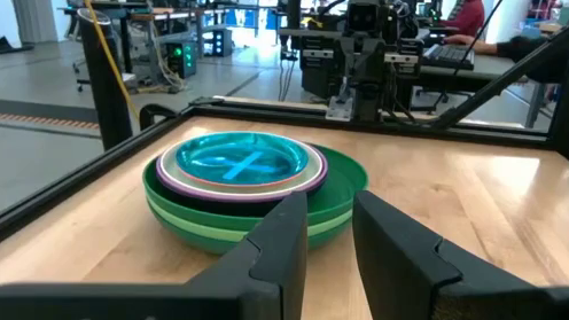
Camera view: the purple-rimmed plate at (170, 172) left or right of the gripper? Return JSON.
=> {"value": "left"}
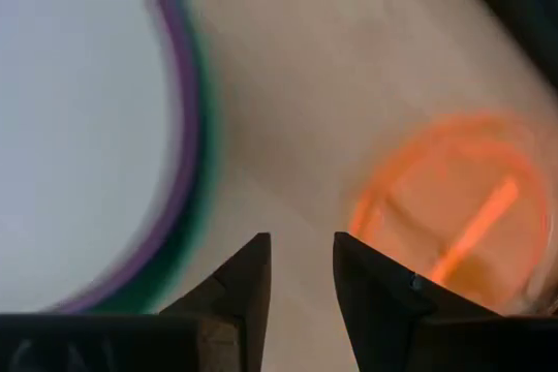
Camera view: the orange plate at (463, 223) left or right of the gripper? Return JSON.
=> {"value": "right"}
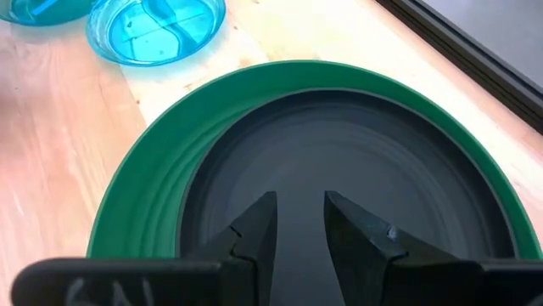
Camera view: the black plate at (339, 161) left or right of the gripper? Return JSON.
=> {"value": "right"}
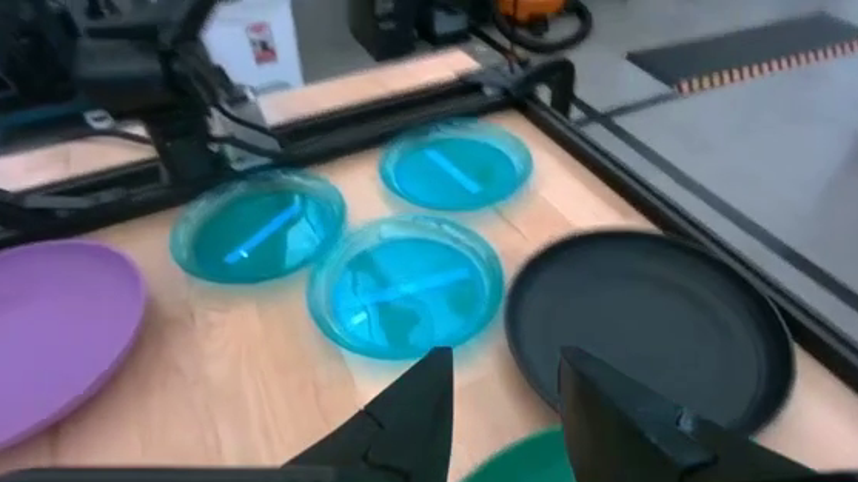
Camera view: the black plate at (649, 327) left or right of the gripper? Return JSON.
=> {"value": "right"}
